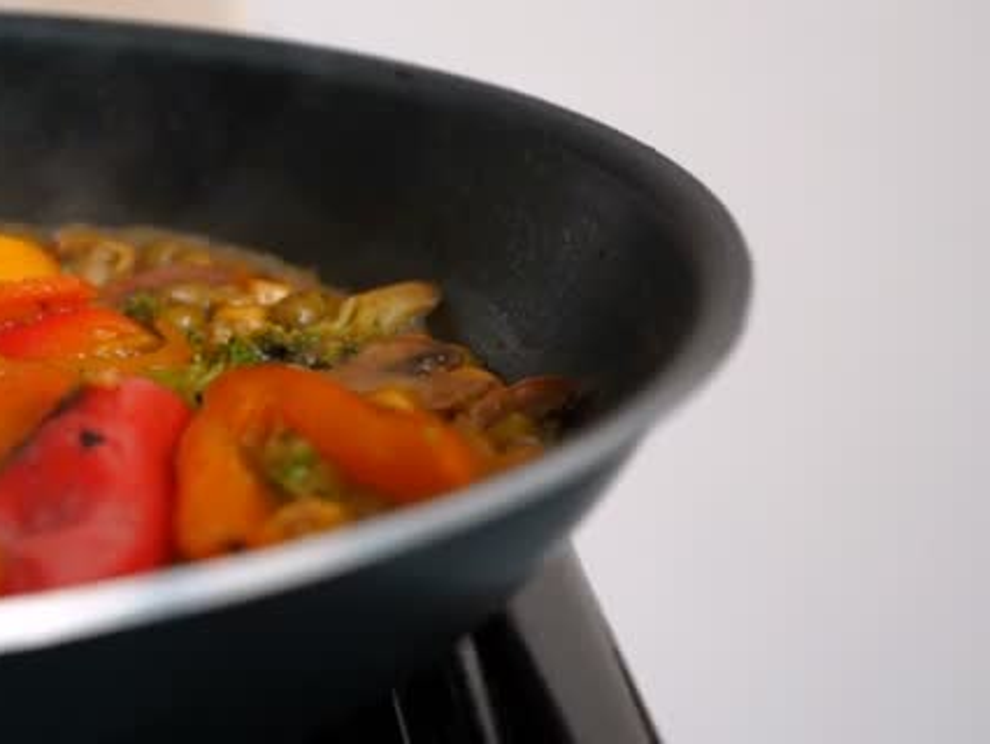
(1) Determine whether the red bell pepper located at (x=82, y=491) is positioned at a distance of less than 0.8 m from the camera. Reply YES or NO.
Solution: YES.
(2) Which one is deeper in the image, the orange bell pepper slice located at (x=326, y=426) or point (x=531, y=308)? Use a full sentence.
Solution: As for point (x=531, y=308) and the orange bell pepper slice located at (x=326, y=426), the farther away is point (x=531, y=308).
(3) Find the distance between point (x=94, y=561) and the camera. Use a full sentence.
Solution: Point (x=94, y=561) appears at a camera distance of 0.426 m.
